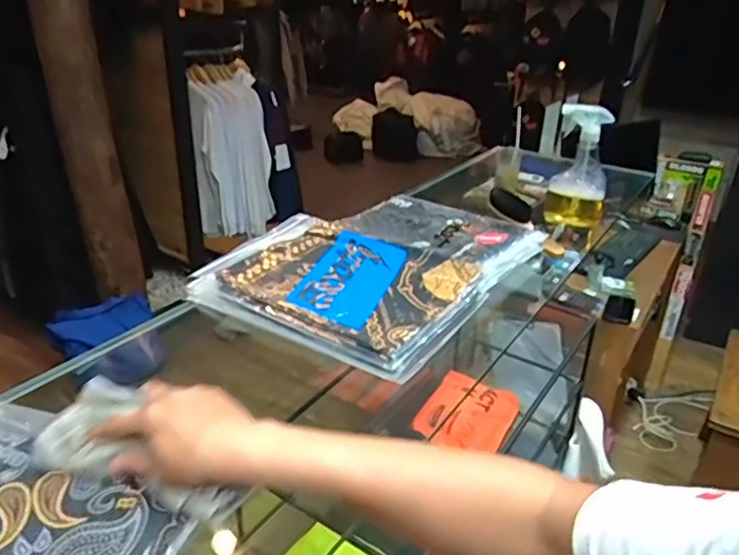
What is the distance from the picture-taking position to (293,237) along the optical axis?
93.3cm

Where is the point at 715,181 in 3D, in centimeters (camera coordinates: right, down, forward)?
(114.2, -31.7, 195.8)

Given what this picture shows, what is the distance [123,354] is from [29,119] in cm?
105.7

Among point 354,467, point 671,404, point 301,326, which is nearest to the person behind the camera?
point 354,467

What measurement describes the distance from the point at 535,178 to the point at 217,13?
5.253ft

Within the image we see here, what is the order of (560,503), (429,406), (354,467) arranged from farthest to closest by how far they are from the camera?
(429,406) > (354,467) > (560,503)

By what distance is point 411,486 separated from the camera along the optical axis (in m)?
0.447

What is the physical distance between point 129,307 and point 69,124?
78.3cm

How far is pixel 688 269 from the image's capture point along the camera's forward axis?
2.127 meters

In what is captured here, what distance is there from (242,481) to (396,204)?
709mm

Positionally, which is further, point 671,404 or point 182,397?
point 671,404

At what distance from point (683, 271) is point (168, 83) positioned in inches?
84.94

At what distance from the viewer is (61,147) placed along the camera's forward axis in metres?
2.289

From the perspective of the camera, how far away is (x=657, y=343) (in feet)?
7.960

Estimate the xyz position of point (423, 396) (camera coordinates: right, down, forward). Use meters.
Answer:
(0.161, 0.351, 1.752)

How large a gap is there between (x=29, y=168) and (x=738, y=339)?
2.620 metres

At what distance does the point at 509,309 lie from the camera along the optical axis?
5.638ft

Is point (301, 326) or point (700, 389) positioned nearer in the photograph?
point (301, 326)

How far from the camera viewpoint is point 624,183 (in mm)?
2093

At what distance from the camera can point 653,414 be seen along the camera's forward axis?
229.5 centimetres

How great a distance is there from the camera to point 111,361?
2.569 meters

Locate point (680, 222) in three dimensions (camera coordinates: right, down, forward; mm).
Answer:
(1111, -197, 2119)

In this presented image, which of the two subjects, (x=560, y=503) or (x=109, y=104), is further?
(x=109, y=104)
